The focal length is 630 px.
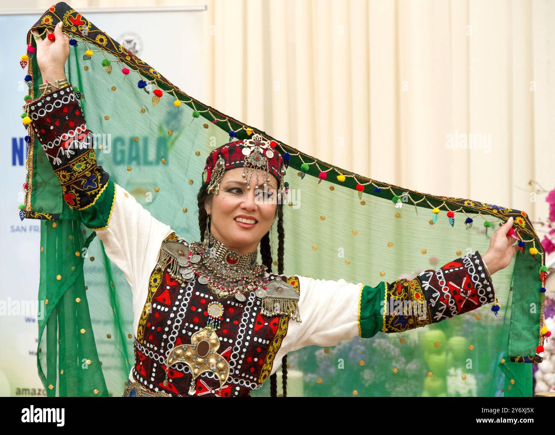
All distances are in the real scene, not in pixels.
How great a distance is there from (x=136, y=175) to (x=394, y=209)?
2.86ft

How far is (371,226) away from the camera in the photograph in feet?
7.08

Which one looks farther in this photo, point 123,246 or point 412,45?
point 412,45

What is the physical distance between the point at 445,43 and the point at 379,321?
6.30 feet

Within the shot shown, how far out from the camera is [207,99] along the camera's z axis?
323cm

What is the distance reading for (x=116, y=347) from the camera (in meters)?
2.06

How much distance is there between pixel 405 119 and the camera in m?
3.28

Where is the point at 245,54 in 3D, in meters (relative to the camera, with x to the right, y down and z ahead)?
(-0.17, -0.84, 3.27)

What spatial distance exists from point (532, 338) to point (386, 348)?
466mm

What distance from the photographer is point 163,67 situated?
2.84 metres

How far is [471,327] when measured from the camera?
211 cm

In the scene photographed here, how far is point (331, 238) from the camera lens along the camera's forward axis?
2.19 metres

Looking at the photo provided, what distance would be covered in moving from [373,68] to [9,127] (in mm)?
1787

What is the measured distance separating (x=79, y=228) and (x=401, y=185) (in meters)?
1.79

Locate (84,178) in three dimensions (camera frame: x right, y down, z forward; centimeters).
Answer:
(-56, -11, 184)

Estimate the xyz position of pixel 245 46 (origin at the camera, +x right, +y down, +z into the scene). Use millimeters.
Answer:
(-164, -879, 3266)

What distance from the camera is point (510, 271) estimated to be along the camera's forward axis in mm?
2082

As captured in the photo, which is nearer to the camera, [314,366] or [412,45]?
[314,366]

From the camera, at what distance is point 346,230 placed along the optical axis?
217 cm

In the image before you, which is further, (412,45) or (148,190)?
(412,45)
